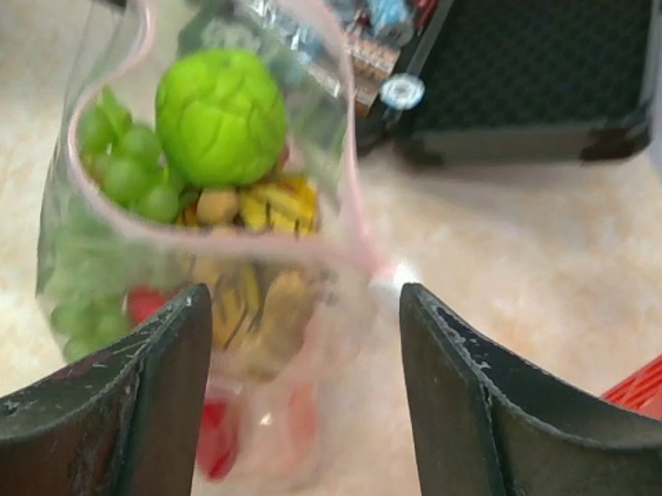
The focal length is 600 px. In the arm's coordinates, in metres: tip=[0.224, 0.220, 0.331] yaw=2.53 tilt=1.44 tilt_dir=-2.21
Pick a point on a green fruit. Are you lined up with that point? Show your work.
Green fruit: pixel (217, 94)
Where the gripper would land if lowered vertically: (204, 486)
Gap right in the picture ≈ -0.028 m, after correcting for the viewing angle (in raw pixels, the point is right of the landing spot)
Gap up in the picture ≈ 0.129 m
Picture right, in the arm's axes = (cos(yaw), sin(yaw)) = (cos(2.53), sin(2.53)) = (-0.819, 0.574)
Picture up, in the arm's axes = (-sin(yaw), cos(yaw)) = (-0.574, -0.819)
Move = gap right × picture right + gap up × picture up = -0.028 × (-0.819, 0.574) + 0.129 × (-0.574, -0.819) = (-0.051, -0.122) m
Goal = tip + move = (0.224, 0.220) + (-0.051, -0.122) = (0.173, 0.098) m
Length of the move = √((-0.051)² + (-0.122)²) = 0.132 m
Lined up (within 0.02 m)? 0.132 ≥ 0.02, so no
